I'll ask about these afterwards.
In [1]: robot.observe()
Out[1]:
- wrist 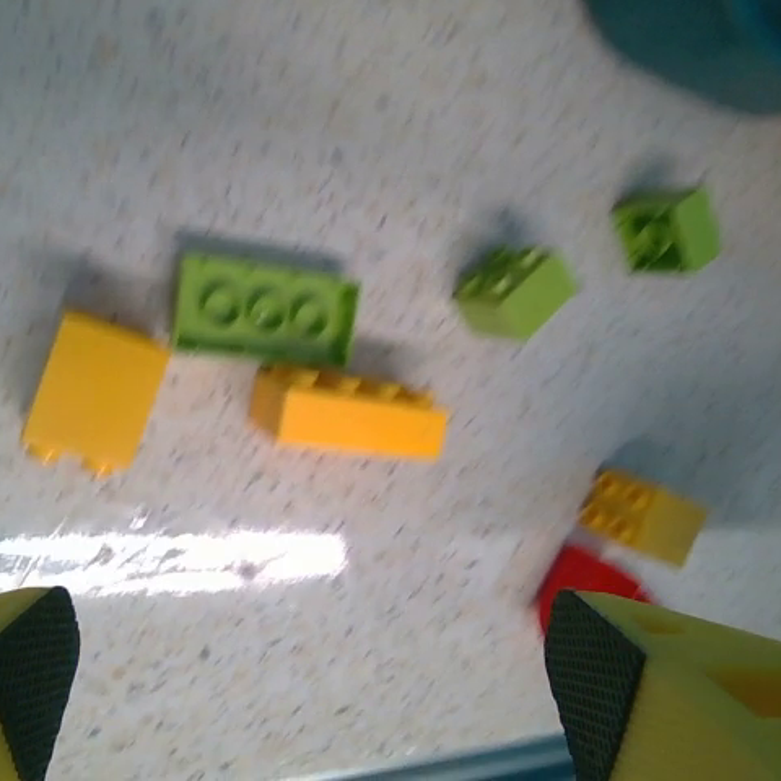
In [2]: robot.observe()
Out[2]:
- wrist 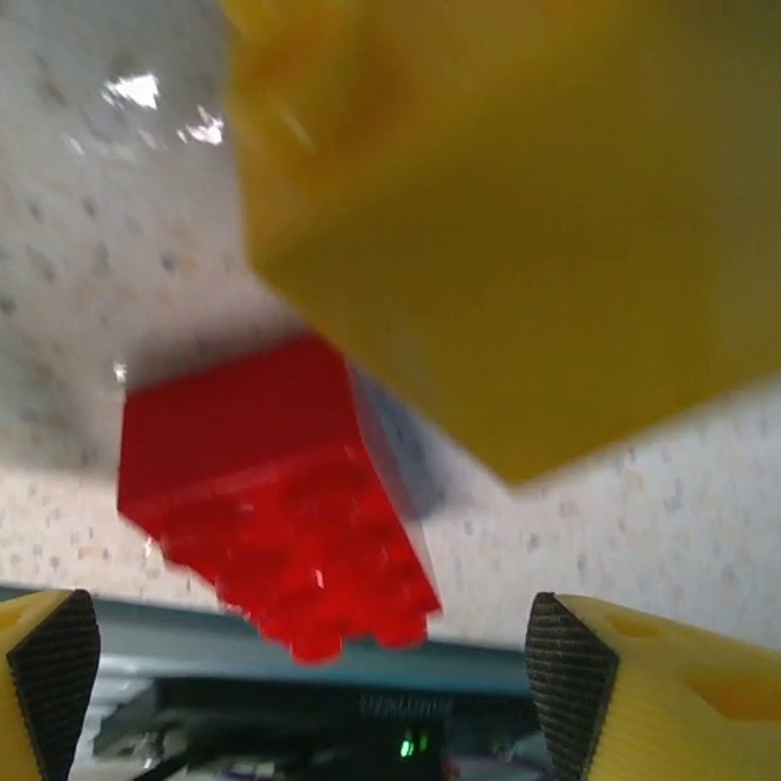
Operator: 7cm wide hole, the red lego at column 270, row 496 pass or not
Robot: Yes.
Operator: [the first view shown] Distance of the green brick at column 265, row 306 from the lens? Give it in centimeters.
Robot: 21.5cm.
